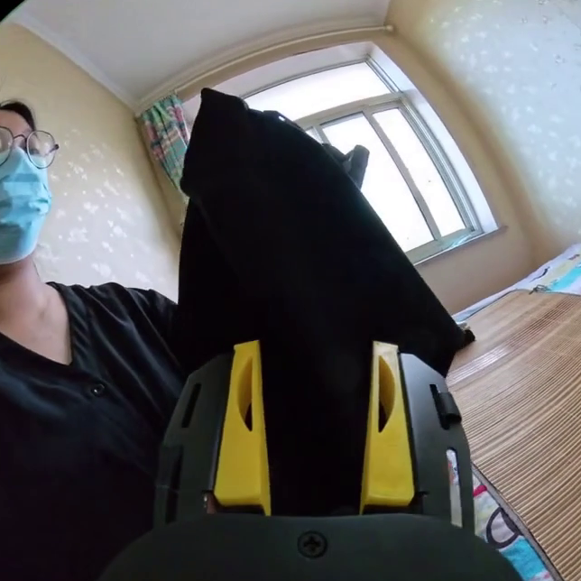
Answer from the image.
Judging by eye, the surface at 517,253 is 5.1 ft from the camera.
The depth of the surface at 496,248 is 5.2 ft.
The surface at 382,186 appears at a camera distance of 6.2 ft.
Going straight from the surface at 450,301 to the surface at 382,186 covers 3.4 ft.
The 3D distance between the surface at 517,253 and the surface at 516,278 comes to 0.7 ft.
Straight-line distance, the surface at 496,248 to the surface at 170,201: 8.2 ft.
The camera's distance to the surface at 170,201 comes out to 5.8 ft.
